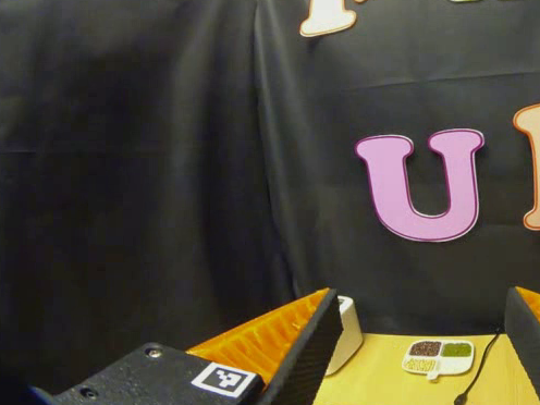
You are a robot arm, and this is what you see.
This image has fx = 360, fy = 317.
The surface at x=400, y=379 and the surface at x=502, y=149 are 0.609 m apart.
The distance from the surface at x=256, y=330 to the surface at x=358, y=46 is 0.808 m.
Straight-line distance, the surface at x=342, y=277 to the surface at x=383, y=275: 0.112 m.
